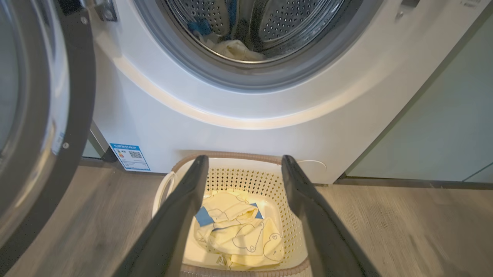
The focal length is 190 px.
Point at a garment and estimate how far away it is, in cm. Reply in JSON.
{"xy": [235, 233], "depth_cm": 40.0}
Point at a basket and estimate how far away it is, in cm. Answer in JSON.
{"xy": [245, 172], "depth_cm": 48.1}
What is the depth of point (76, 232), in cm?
43.3
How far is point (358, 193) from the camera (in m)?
0.58
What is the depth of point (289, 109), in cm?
37.3
